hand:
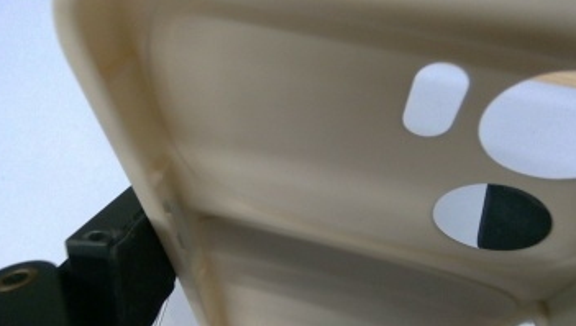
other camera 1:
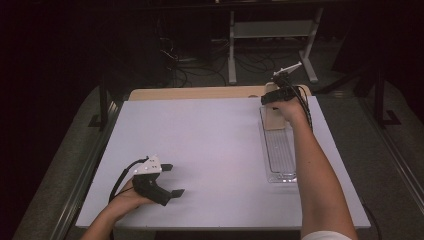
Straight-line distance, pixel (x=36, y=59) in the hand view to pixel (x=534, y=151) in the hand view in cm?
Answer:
31 cm.
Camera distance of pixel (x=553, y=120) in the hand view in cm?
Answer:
18 cm.
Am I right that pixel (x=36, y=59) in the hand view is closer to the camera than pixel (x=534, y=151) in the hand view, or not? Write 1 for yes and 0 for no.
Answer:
0
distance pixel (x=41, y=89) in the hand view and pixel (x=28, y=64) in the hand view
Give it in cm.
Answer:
2 cm.
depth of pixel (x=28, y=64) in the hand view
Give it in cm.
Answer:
24 cm.
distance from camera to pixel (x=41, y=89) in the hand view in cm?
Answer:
23 cm.
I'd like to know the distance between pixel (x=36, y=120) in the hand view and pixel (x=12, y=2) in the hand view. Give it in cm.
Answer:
10 cm.
